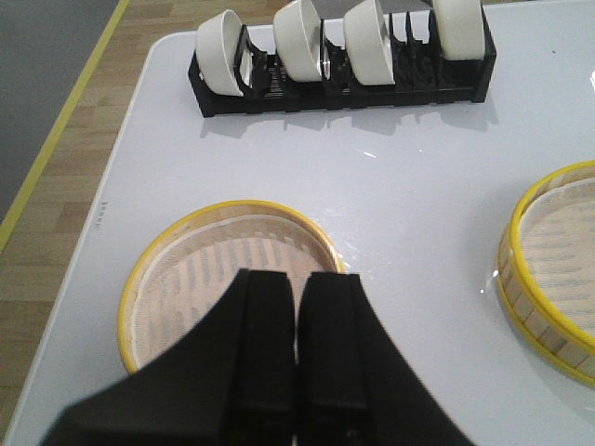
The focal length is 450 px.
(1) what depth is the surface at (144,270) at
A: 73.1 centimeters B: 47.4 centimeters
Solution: B
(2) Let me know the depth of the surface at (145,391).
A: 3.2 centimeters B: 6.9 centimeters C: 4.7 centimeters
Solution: B
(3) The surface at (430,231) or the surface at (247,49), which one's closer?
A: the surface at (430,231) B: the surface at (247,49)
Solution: A
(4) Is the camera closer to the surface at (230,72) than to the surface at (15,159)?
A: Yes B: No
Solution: A
